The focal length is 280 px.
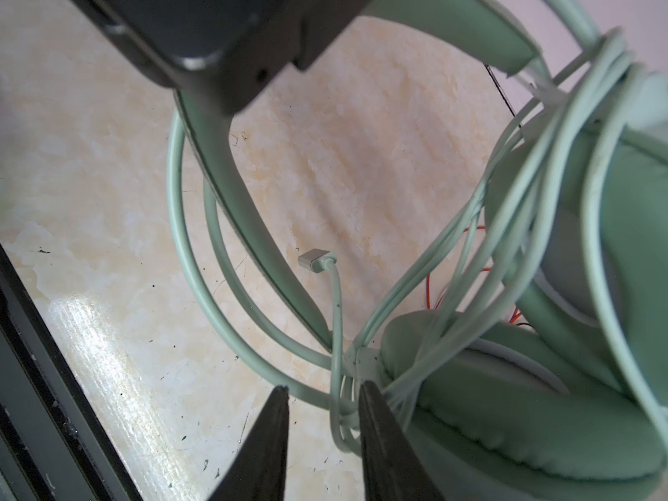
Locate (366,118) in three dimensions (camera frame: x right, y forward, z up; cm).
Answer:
(4.5, 39.5, 17.7)

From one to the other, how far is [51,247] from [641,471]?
39.1cm

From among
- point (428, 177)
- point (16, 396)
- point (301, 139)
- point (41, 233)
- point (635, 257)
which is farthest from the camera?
point (428, 177)

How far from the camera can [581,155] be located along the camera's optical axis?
0.282 feet

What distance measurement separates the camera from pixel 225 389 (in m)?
0.282

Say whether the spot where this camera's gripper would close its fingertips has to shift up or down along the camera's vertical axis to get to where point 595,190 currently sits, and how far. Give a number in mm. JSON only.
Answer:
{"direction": "up", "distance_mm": 62}

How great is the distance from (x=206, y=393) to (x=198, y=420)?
22 mm

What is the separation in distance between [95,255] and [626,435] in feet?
1.188

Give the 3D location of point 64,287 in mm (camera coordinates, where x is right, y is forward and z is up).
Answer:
(-246, 247, -31)

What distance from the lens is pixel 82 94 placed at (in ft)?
0.896

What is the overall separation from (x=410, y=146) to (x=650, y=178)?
36.1 cm

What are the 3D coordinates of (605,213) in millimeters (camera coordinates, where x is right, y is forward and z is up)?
(78, 84, 10)

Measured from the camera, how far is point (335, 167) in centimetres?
36.6

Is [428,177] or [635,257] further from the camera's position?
[428,177]

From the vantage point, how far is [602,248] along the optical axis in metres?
0.086

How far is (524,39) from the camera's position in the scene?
0.094m

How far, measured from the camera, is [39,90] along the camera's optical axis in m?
0.260

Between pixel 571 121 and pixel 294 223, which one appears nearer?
pixel 571 121

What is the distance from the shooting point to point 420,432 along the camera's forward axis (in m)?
0.104

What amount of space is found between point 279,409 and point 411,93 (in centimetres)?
46.1

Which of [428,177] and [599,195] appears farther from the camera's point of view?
[428,177]

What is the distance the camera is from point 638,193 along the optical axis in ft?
0.258

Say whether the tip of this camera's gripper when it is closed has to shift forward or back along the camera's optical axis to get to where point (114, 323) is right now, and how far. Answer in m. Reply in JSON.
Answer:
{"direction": "forward", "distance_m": 0.160}

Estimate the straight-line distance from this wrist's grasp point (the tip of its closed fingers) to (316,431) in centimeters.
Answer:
25.1

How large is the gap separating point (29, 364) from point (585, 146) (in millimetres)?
389

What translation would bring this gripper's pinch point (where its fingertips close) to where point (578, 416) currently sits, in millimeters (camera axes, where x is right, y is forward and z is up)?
(85, 2, -5)

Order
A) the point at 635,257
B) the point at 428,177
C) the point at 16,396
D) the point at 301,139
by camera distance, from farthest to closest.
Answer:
the point at 428,177 → the point at 301,139 → the point at 16,396 → the point at 635,257
